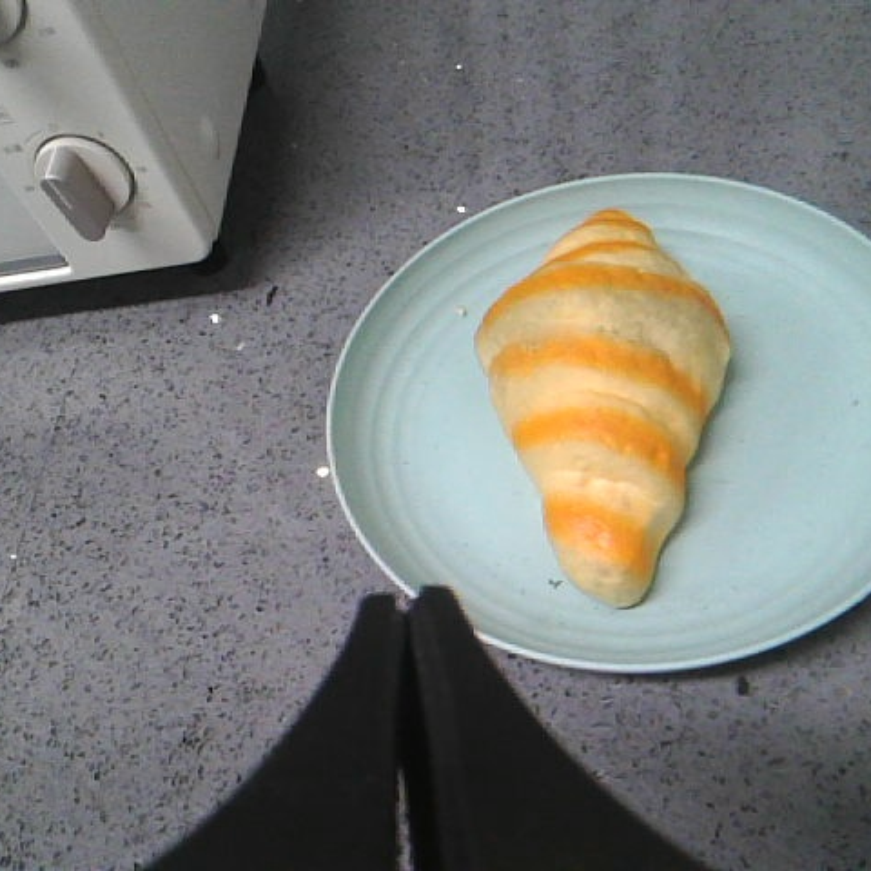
The golden-brown bread right of the gripper? Write 1 for yes and 0 for no.
1
Give me the side offset to the pale blue round plate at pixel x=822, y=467, measured from the fingertips. (Unit: mm)
For the pale blue round plate: 132 mm right.
Looking down the gripper's axis, how far ahead of the tips is the golden-brown bread? (Unit: mm)
170 mm or so.
How far does the hand need to go straight ahead to be even with the pale blue round plate? (Unit: mm)
Around 162 mm to go.
